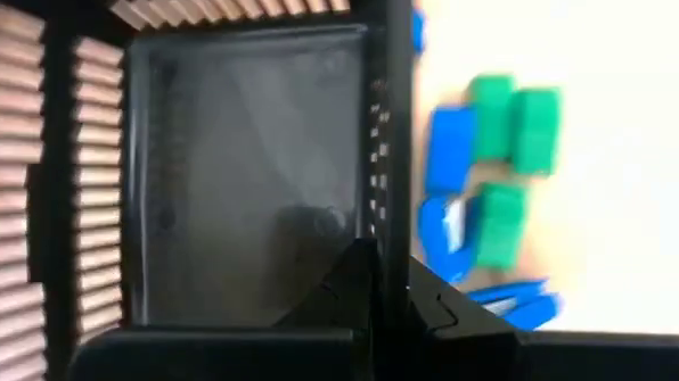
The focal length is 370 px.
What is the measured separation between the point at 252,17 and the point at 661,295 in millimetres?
208

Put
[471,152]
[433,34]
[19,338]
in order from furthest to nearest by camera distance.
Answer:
[433,34] > [471,152] > [19,338]

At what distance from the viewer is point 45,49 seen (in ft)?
0.42

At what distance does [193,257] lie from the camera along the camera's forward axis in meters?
0.15

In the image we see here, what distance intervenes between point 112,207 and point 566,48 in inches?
8.50

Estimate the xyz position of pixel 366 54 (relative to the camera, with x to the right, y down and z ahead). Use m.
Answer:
(0.010, -0.051, 0.138)

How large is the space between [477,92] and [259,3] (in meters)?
0.10

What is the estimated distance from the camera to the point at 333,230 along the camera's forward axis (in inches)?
5.51

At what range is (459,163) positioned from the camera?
0.16 m

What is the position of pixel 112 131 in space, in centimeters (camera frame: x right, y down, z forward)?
(-9.5, -2.5, 15.2)

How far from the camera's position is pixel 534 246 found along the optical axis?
6.70 inches

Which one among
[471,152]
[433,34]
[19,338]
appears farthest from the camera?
[433,34]

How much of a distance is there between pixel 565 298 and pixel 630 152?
0.07 m

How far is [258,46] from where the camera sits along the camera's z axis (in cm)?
14.6

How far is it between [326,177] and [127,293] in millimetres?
99

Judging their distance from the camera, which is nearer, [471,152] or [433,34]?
[471,152]

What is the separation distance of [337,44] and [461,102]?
2.92 inches

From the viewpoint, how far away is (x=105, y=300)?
0.15m

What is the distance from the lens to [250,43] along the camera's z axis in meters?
0.15

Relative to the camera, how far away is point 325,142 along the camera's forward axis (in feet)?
0.46

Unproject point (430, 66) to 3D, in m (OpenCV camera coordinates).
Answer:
(0.045, -0.062, 0.185)

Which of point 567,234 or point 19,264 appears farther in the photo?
point 567,234

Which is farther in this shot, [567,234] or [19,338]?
[567,234]
